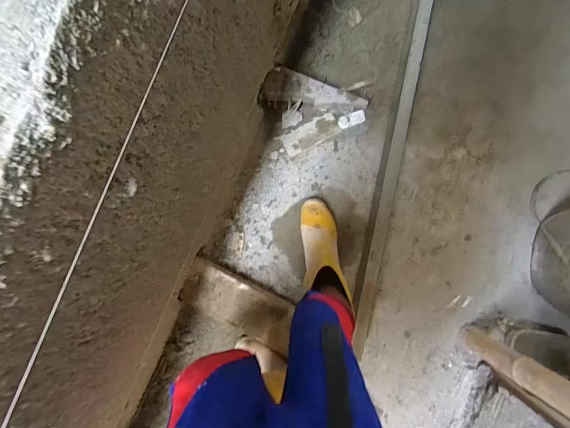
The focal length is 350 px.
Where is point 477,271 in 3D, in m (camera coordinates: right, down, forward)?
(0.605, 0.180, 1.112)

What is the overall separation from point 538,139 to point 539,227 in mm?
284

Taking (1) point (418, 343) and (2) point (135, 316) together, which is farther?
(1) point (418, 343)

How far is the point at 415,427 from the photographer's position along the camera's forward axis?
1.114 metres

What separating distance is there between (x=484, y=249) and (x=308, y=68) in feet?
2.599

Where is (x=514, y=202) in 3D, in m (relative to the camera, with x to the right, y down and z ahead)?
(0.719, -0.036, 1.109)

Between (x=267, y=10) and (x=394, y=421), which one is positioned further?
(x=394, y=421)

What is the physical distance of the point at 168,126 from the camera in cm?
50.7

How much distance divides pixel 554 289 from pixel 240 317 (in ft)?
3.015

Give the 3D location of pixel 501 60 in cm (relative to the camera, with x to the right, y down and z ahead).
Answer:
(69.9, -49.5, 114.2)

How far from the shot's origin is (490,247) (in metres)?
1.110

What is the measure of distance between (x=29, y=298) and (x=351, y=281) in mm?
888

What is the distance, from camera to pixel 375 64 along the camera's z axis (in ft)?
3.709

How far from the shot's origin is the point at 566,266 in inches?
37.78

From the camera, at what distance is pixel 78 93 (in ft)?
1.028

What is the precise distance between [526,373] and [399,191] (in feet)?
1.883

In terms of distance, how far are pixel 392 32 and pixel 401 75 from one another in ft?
0.520

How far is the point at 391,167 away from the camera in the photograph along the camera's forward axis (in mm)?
1023

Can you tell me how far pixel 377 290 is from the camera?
44.18 inches

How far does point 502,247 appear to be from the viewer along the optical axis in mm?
1107
